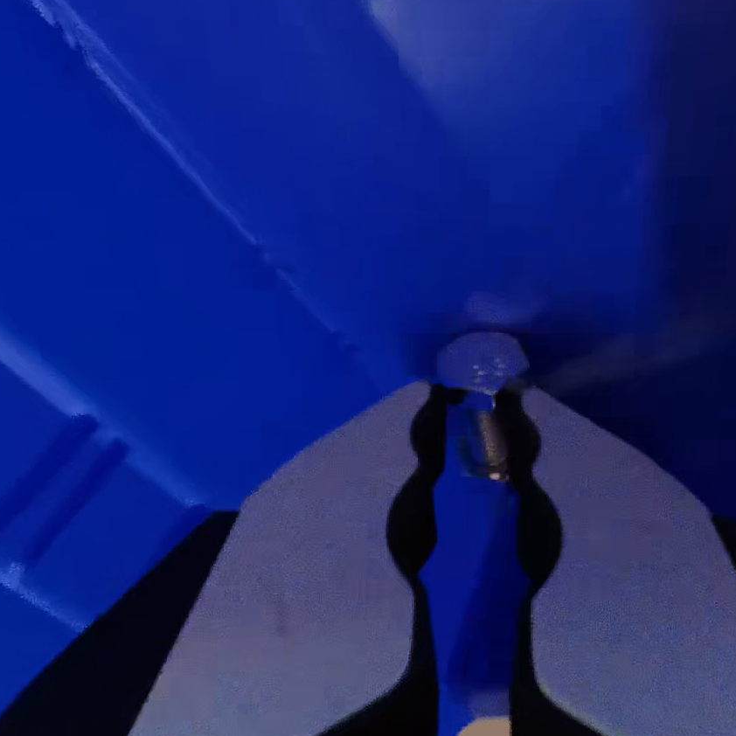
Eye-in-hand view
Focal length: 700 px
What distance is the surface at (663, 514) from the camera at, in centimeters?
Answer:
The depth is 8.7 centimeters.
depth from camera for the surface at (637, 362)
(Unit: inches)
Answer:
5.3 inches from the camera.
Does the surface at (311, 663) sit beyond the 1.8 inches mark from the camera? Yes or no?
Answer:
yes
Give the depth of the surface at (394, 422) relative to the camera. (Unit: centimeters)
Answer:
About 11.4 centimeters from the camera.
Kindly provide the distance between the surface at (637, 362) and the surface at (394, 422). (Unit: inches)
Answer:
About 2.1 inches apart.
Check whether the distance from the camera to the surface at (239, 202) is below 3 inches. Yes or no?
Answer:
no
